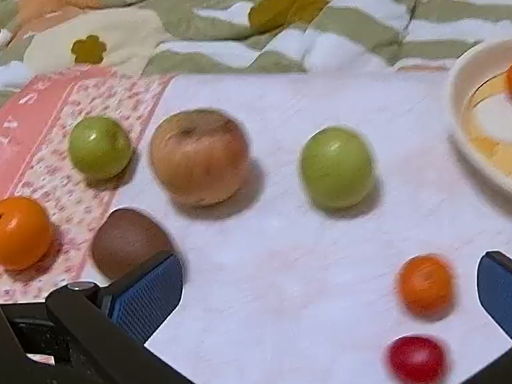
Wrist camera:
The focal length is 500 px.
[request] Which direction, left or right, would you tug the green apple @ (336, 158) to get it farther from the middle of the image?
[reply] right
[request] Tracing a straight line with your finger from the green apple @ (336, 158) toward the orange @ (19, 233), do you move right or left?
[reply] left
